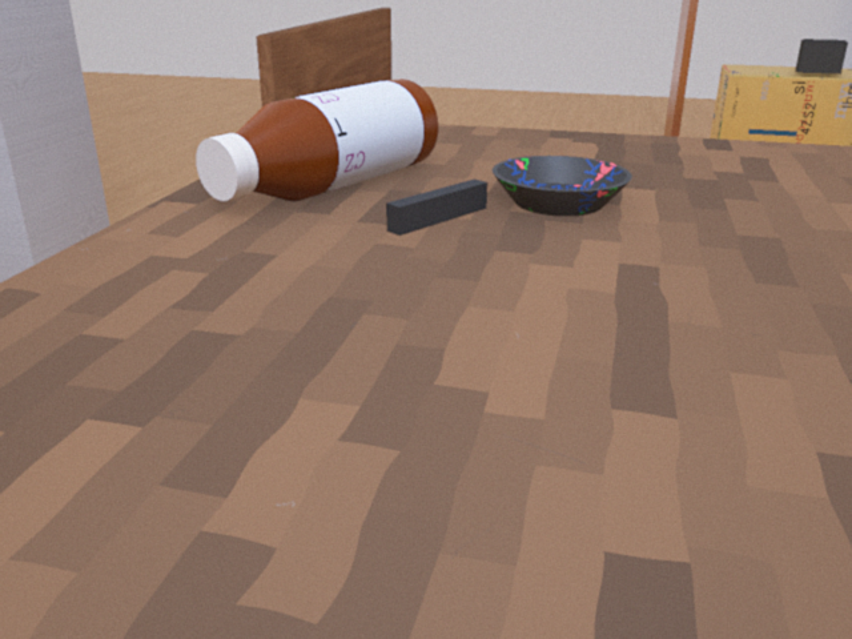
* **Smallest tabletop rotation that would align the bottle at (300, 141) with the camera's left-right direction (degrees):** 53
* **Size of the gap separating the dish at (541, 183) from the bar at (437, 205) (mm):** 5
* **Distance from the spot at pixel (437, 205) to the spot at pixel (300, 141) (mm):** 75
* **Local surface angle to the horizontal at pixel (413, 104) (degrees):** 53
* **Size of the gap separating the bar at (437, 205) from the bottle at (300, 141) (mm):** 49
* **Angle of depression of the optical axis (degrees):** 26
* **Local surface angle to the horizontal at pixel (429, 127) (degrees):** 86
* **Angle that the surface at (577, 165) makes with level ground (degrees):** 52
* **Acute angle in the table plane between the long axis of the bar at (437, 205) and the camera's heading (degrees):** 45
